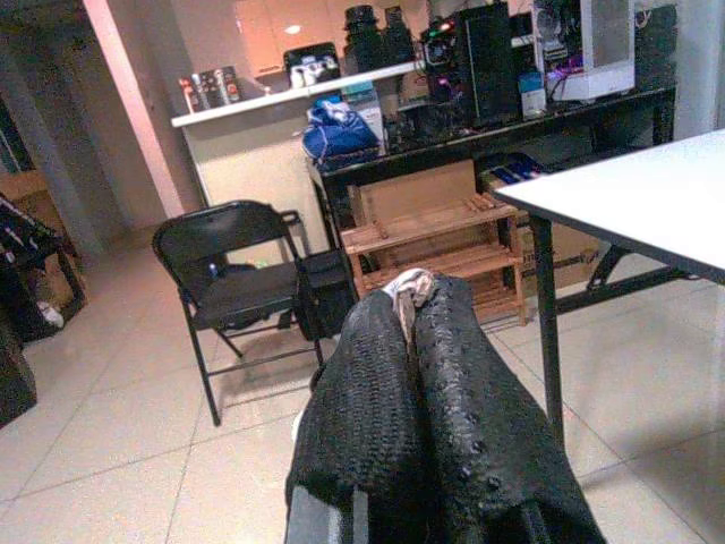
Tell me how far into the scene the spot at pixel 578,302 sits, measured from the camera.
about 83.6 centimetres
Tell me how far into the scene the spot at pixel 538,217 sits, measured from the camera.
about 79.5 centimetres
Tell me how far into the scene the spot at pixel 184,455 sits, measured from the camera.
about 136.3 centimetres
